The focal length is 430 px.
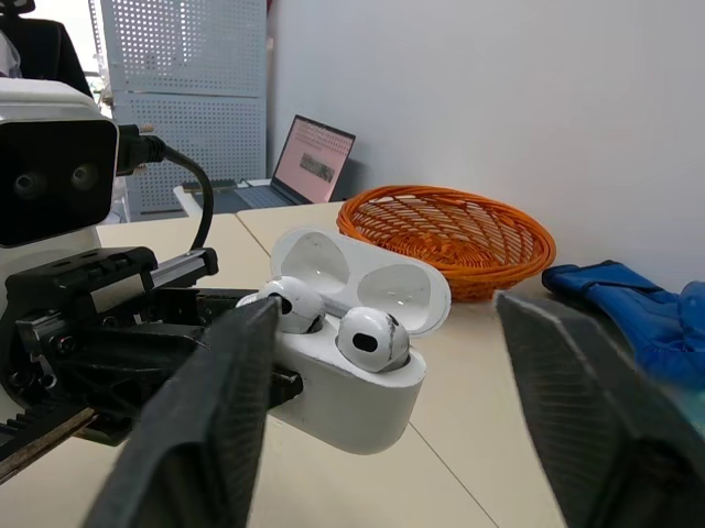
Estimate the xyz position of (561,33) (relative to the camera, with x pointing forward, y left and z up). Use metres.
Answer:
(0.577, -0.279, 0.316)

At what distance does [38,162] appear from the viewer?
12.2cm

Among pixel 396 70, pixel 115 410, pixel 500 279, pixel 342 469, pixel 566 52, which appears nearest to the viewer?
pixel 115 410

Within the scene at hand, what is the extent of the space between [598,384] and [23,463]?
134 millimetres

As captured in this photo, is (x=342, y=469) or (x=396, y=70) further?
(x=396, y=70)

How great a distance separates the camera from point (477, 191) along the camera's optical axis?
2.403 ft

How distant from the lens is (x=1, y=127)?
11.2 centimetres

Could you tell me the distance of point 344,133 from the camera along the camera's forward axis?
100.9cm

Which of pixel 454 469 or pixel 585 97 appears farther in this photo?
pixel 585 97

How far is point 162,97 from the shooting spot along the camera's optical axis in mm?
1261

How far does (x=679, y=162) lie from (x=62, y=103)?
23.10 inches

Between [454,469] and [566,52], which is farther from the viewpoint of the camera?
[566,52]

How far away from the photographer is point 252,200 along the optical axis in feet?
3.67

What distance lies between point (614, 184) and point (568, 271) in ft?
0.43

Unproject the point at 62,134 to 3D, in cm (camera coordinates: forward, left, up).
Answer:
(12.5, 8.6, 3.9)

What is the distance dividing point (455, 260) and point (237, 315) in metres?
0.51

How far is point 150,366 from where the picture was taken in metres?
0.11

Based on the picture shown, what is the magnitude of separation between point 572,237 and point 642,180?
112 millimetres

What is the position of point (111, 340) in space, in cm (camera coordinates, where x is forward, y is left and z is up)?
(12.1, 6.9, -2.1)

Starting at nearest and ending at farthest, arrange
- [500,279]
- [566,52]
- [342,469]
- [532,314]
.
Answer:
[532,314]
[342,469]
[500,279]
[566,52]

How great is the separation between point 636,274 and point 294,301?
0.55 m

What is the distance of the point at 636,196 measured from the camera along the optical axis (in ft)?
1.74

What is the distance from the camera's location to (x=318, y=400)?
4.32 inches
